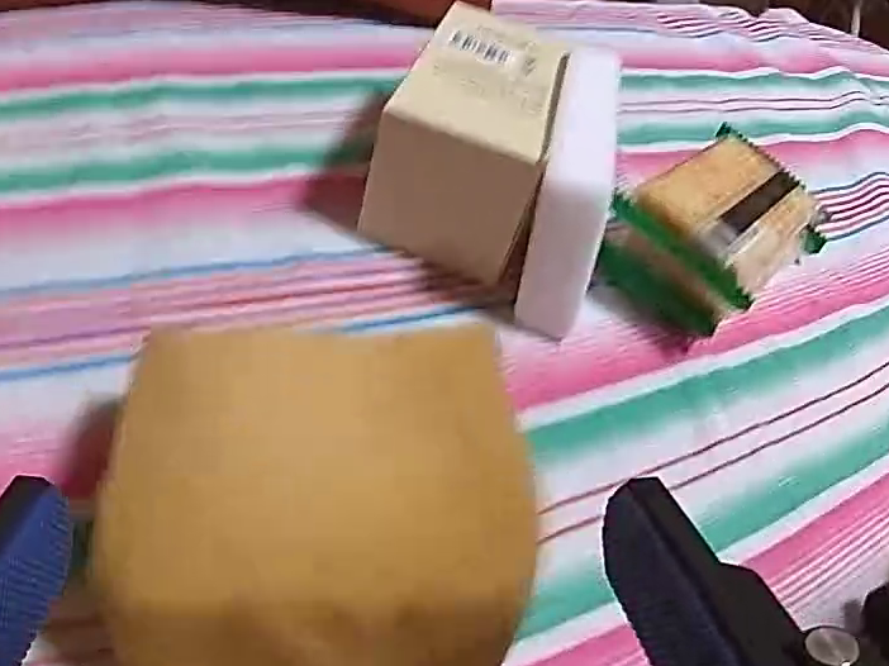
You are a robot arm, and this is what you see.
### what depth is the box at (462, 139) at
Use cm. Digits only.
22.6

### Width of the box at (462, 139) please. Use cm. Digits only.
5.0

